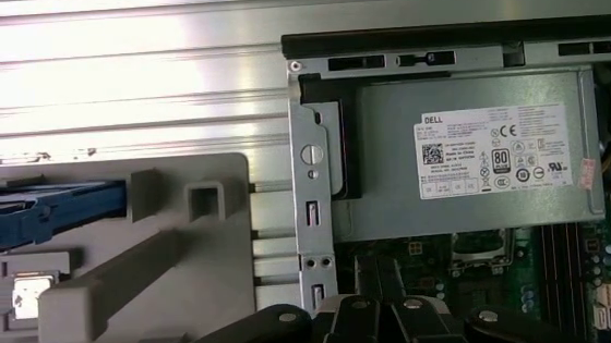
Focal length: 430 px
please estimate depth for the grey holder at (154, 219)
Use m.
approximately 0.359 metres
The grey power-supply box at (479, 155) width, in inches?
approximately 3.0 inches
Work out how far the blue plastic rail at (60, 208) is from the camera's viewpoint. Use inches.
approximately 9.8 inches
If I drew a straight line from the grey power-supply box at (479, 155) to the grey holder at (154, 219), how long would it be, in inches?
approximately 11.0 inches
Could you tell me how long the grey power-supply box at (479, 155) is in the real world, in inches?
approximately 4.8 inches
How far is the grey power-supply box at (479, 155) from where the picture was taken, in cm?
approximately 21.5 centimetres
